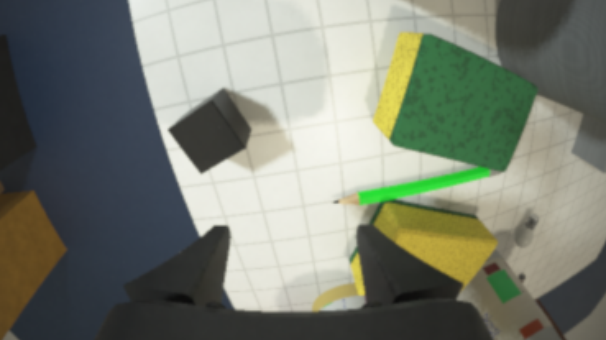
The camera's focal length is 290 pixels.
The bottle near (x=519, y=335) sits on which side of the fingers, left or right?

right

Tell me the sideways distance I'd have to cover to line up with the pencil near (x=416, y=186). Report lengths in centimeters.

right by 8.3 centimeters

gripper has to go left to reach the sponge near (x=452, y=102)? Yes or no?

no

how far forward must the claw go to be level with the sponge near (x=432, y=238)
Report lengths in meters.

~0.040 meters

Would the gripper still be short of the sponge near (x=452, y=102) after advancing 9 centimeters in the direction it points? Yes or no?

no

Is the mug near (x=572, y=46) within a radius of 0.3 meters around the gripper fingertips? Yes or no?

yes

